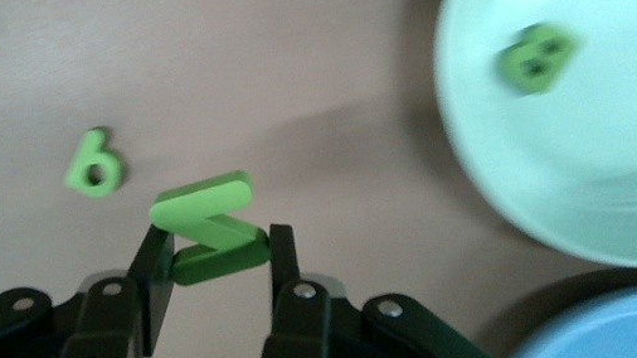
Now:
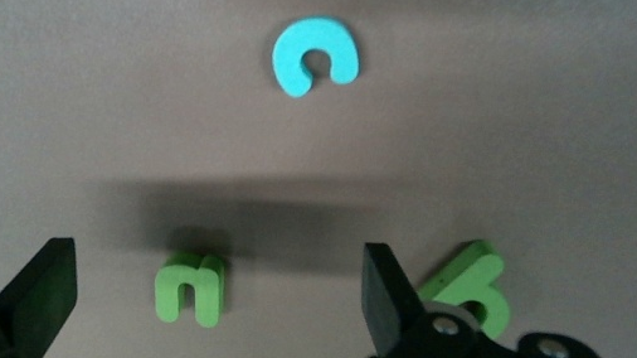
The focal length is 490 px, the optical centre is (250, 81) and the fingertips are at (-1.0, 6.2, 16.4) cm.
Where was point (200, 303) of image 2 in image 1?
out of view
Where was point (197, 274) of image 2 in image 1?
out of view
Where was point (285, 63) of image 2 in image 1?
out of view
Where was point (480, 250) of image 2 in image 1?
[90, 130]
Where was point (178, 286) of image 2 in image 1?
out of view
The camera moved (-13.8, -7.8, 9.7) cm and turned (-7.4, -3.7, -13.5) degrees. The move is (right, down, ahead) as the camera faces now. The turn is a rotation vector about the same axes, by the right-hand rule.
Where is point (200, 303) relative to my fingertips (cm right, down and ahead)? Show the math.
Same point in image 1: out of view, so can't triangulate
Depth by eye ≈ 17.0 cm
Right of the camera = (x - centre x) · depth / focal length = (200 - 250) · 17.0 / 490 = -1.7 cm
Down from the camera = (y - centre y) · depth / focal length = (303 - 81) · 17.0 / 490 = 7.7 cm
Offset = (right, down, depth) - fingertips = (-1.7, 7.7, 17.0) - (-1.0, 6.2, 16.4) = (-0.7, 1.5, 0.6) cm
Between the fingers? maybe
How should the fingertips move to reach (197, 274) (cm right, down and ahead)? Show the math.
Same point in image 1: out of view, so can't triangulate
Depth by eye ≈ 16.8 cm
Right of the camera = (x - centre x) · depth / focal length = (197 - 250) · 16.8 / 490 = -1.8 cm
Down from the camera = (y - centre y) · depth / focal length = (274 - 81) · 16.8 / 490 = 6.6 cm
Offset = (right, down, depth) - fingertips = (-1.8, 6.6, 16.8) - (-1.0, 6.2, 16.4) = (-0.8, 0.4, 0.4) cm
Between the fingers? yes
